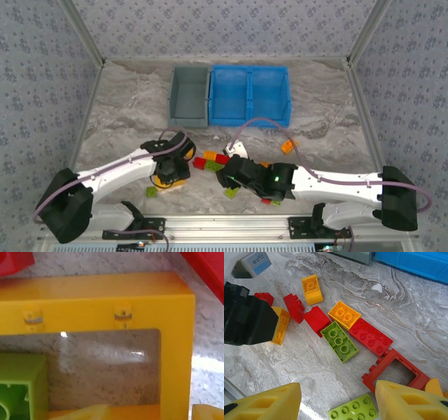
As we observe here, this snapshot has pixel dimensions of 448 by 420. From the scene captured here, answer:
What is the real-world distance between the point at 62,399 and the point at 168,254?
0.079 metres

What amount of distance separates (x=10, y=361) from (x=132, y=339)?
1.92 inches

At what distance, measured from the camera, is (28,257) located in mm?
95

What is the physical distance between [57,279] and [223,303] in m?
0.062

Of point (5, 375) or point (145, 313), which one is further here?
point (5, 375)

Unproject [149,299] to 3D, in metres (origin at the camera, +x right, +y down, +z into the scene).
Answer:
(0.010, -0.010, 0.073)

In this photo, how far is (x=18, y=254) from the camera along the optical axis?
0.289ft

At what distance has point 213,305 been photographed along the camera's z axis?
106 millimetres

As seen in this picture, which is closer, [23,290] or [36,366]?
[23,290]

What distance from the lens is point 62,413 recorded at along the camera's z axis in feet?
0.414

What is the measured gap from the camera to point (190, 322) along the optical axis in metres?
0.075

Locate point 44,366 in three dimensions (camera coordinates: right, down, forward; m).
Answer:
(-0.027, 0.012, 0.114)

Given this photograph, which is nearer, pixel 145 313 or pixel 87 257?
pixel 145 313

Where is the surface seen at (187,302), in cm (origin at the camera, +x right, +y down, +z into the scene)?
(2.1, -0.9, 7.3)

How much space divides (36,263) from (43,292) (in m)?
0.024

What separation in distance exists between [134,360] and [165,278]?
41 millimetres

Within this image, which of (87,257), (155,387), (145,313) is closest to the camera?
(145,313)

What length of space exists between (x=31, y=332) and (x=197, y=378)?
77 millimetres

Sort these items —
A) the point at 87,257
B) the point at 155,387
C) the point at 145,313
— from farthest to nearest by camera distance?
the point at 155,387 > the point at 87,257 > the point at 145,313

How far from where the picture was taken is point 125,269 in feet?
0.333

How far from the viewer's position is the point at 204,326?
0.360 feet

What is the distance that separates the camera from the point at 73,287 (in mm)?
87

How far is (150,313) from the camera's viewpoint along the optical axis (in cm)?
7.5
